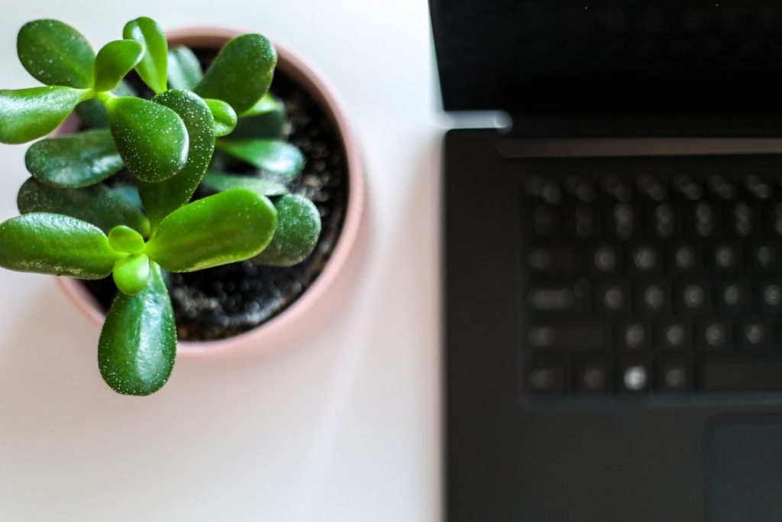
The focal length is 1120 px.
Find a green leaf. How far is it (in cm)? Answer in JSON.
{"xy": [195, 163], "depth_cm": 39.8}
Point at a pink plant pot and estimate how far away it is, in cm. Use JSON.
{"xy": [340, 249], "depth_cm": 47.2}
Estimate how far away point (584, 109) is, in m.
0.519
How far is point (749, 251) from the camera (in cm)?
51.0
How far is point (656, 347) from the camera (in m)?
0.508
